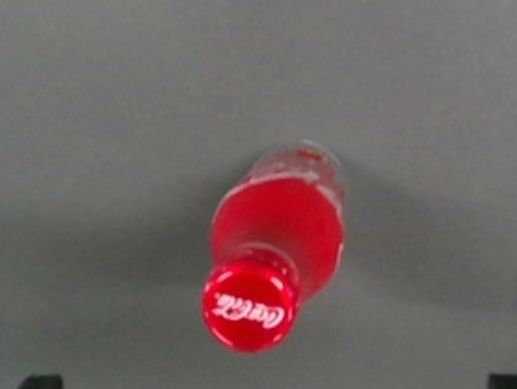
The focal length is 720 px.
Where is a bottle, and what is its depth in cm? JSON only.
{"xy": [278, 233], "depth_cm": 25.7}
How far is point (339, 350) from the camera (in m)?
0.402
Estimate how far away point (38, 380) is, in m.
0.136
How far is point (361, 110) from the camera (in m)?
0.389
